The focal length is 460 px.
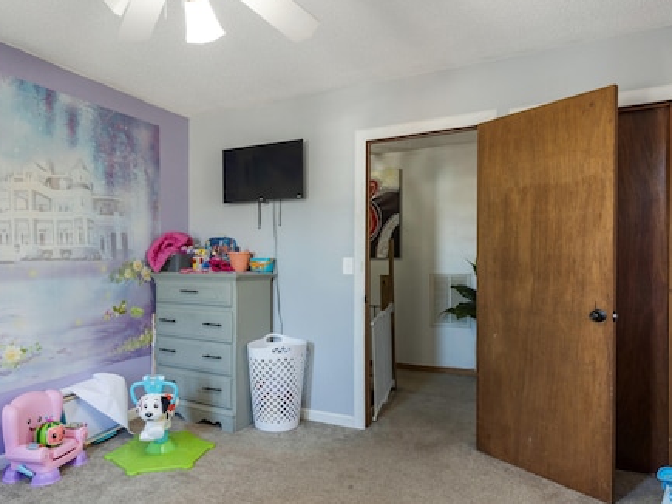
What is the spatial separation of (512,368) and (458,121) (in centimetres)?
146

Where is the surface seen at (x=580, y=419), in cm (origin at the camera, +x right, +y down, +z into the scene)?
(115, 80, 234)

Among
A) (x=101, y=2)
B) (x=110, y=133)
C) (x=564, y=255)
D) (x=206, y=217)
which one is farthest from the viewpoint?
(x=206, y=217)

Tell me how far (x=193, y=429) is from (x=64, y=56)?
242 cm

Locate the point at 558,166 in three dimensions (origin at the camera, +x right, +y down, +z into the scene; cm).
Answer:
(109, -43, 241)

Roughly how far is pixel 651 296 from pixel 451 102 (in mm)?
1503

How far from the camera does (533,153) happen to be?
2.51m

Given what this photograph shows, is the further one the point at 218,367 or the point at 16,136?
the point at 218,367

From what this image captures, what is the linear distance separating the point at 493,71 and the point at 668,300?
1.53m

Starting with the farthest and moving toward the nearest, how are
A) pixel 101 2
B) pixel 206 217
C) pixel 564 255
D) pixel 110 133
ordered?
pixel 206 217
pixel 110 133
pixel 564 255
pixel 101 2

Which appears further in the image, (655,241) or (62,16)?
(655,241)

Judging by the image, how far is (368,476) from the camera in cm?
243

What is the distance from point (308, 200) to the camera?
329 cm

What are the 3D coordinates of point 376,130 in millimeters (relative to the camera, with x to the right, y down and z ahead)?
(254, -802, 3087)

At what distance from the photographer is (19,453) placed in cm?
219

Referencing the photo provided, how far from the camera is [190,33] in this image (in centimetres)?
149

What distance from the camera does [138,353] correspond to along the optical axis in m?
3.22

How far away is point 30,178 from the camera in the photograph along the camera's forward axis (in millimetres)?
2485

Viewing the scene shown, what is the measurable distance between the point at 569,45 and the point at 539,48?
0.14 metres

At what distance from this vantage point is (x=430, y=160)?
486 centimetres

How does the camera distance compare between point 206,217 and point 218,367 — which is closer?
point 218,367

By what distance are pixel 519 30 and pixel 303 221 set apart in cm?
172

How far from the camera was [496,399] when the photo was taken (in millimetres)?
2693
